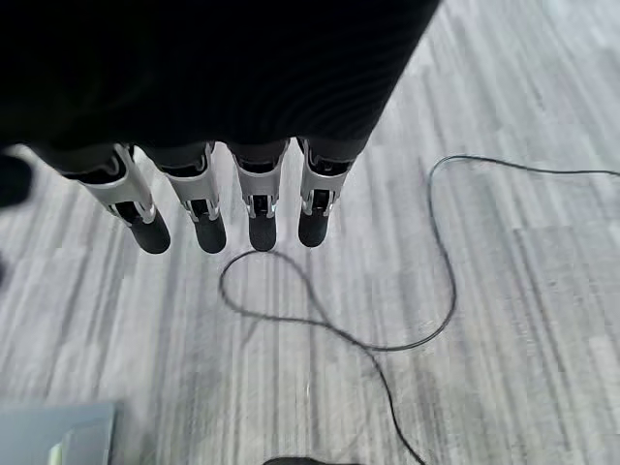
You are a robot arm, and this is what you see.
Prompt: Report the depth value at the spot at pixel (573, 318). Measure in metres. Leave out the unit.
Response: 0.231

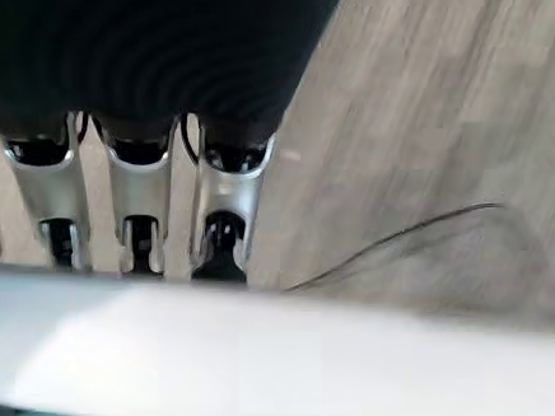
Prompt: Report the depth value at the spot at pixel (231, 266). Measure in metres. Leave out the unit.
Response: 0.126

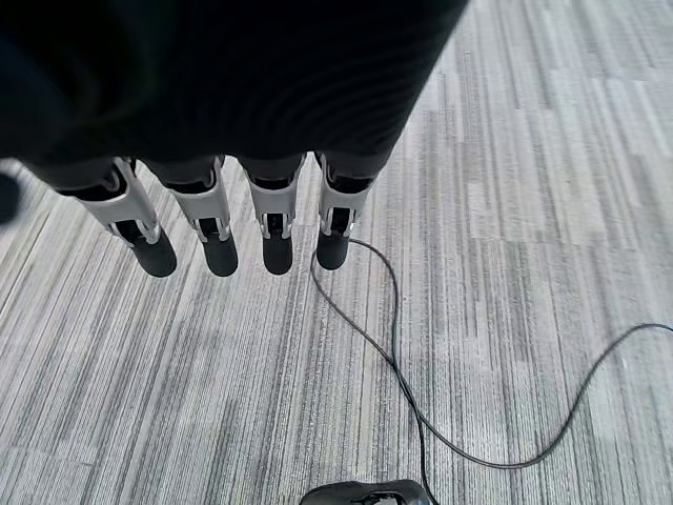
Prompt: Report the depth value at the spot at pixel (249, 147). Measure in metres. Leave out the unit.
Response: 0.066

